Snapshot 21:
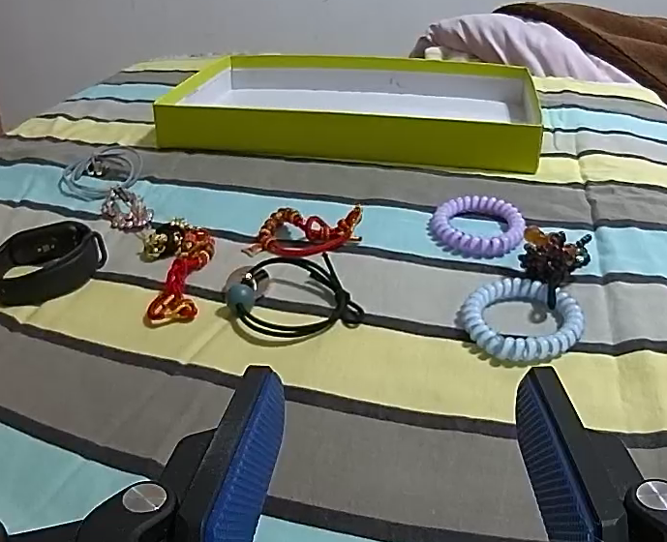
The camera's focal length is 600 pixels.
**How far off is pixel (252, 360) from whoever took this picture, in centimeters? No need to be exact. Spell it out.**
twenty-four centimetres

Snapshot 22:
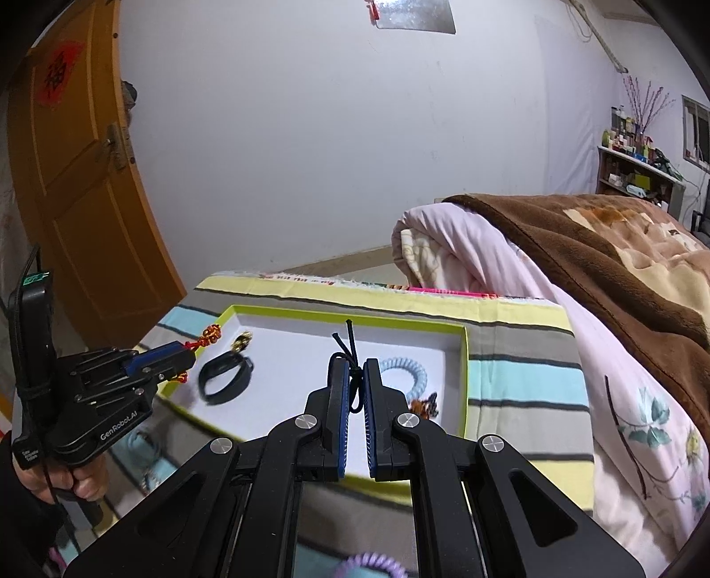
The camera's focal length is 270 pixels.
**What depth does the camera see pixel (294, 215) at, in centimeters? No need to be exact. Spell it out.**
one hundred twenty centimetres

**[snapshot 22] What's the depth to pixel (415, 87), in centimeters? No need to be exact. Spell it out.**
ninety-two centimetres

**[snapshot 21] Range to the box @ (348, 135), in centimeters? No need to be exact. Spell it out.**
thirty-nine centimetres

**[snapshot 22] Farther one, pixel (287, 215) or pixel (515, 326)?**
pixel (287, 215)

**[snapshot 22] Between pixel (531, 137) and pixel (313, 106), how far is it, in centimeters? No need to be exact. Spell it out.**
one hundred nineteen centimetres

